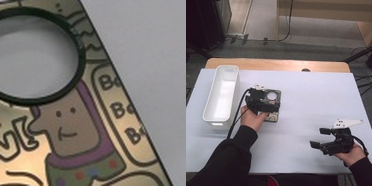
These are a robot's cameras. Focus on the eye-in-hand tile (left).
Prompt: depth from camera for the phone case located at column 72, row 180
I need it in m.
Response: 0.138 meters.

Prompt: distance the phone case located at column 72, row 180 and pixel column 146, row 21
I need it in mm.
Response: Close to 112 millimeters.

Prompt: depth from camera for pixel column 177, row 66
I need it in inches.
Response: About 7.7 inches.

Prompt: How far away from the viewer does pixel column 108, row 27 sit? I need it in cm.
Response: Roughly 19.8 centimeters from the viewpoint.

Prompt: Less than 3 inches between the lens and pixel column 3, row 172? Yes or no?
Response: No.

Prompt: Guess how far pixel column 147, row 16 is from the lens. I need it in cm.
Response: Around 20.9 centimeters.

